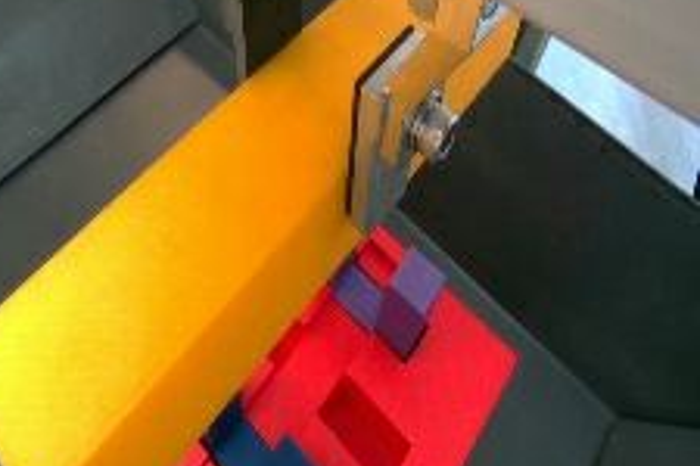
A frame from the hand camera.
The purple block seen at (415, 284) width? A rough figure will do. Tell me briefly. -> Somewhere near 3 cm.
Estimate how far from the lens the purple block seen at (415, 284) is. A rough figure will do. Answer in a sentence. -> It's roughly 33 cm from the lens.
